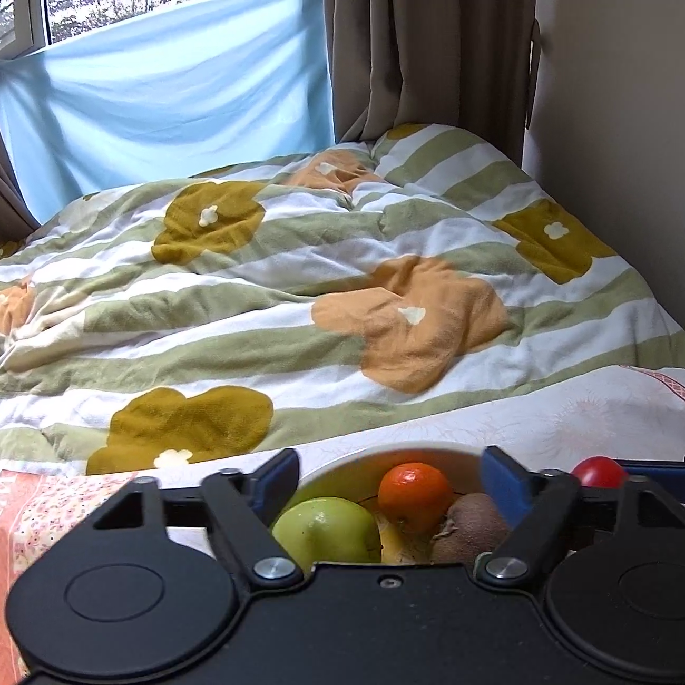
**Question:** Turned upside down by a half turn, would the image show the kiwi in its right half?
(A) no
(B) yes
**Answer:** A

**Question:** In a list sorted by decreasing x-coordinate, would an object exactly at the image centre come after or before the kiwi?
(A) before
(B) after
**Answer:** B

